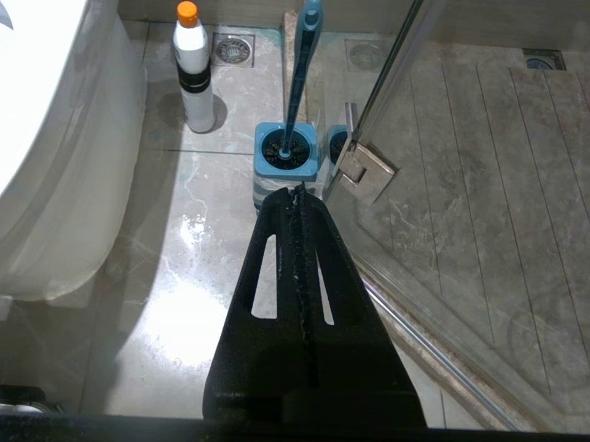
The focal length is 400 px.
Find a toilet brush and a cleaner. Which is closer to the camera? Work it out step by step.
Toilet brush: pixel (299, 80), depth ≈ 48.3 cm
Cleaner: pixel (192, 68), depth ≈ 68.0 cm
Compare the depths: 48.3 < 68.0
Closer: toilet brush
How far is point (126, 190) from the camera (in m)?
0.781
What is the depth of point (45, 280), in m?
0.604
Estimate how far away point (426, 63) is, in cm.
32.6
